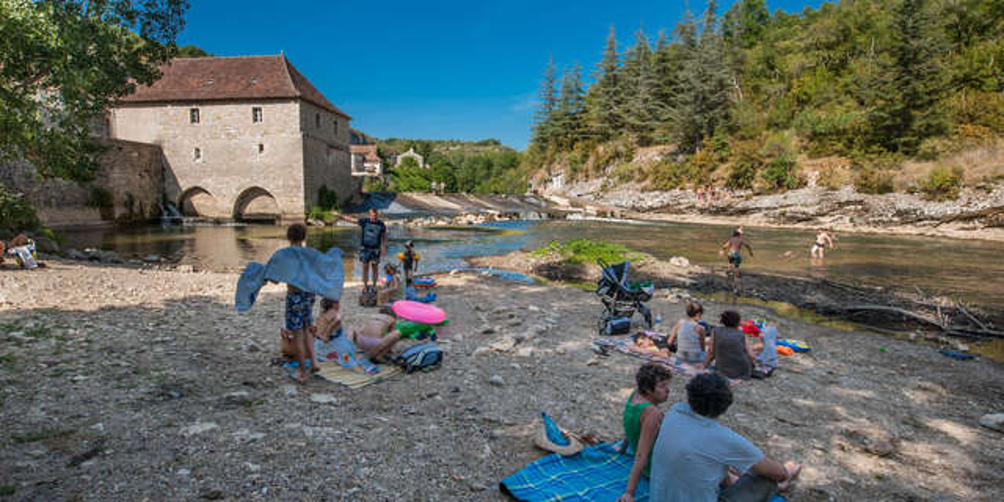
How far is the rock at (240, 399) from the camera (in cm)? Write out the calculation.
Endpoints: (222, 400), (253, 400)
Actual size ≈ 30.3 cm
Apparent size = 253 - 222 = 31 px
Focal length ≈ 470 px
Distance from the camera = focal length × actual size / apparent size = 470 × 30.3 / 31 = 459.4 cm
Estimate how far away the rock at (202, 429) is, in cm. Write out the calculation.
Endpoints: (181, 434), (216, 423)
Actual size ≈ 30.4 cm
Apparent size = √((216 - 181)² + (434 - 423)²) = 37 px
Distance from the camera = focal length × actual size / apparent size = 470 × 30.4 / 37 = 386.2 cm
